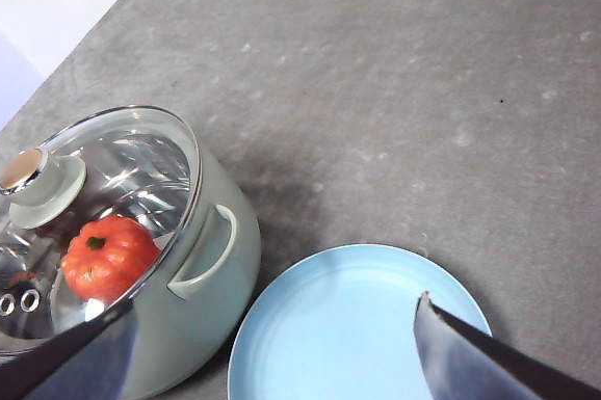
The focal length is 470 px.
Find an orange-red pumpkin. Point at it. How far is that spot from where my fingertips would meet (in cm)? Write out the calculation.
Where the fingertips would meet: pixel (276, 310), depth ≈ 13.4 cm
Orange-red pumpkin: pixel (107, 259), depth ≈ 39.0 cm
Forward = object depth − fingertip depth = 39.0 − 13.4 = 25.6 cm
Right of the fingertips ≈ -14.0 cm
Down from the fingertips ≈ 0.7 cm
Straight-line distance = √(forward² + right² + down²) = √(25.6² + (-14.0)² + 0.7²) = 29.2 cm
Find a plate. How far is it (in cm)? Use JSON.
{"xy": [351, 356], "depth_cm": 37.0}
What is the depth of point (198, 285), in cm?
32.1
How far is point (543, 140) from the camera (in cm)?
41.5
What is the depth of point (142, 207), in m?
0.492
